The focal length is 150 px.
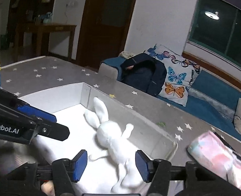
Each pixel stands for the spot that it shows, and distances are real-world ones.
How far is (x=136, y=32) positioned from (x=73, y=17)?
1.200 meters

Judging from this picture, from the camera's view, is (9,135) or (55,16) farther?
(55,16)

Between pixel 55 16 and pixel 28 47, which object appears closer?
pixel 55 16

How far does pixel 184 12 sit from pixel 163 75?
105.2 cm

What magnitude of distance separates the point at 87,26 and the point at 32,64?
1.997 metres

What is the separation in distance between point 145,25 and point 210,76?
1070 millimetres

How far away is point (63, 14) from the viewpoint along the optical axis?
2.347 metres

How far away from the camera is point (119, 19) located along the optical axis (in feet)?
7.372

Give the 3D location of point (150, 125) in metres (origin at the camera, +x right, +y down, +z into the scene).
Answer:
(0.059, 0.053, 0.291)

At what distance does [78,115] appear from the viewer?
371 mm

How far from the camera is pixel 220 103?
1.540m

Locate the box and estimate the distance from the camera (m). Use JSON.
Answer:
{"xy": [72, 90], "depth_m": 0.375}

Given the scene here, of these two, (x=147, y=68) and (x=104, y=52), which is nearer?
(x=147, y=68)

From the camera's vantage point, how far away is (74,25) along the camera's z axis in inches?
90.10

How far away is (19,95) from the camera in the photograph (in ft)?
1.287

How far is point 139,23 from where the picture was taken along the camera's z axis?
188.9 centimetres

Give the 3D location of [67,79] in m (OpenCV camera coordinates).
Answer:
(-0.202, -0.073, 0.550)

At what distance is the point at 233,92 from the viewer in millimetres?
1481
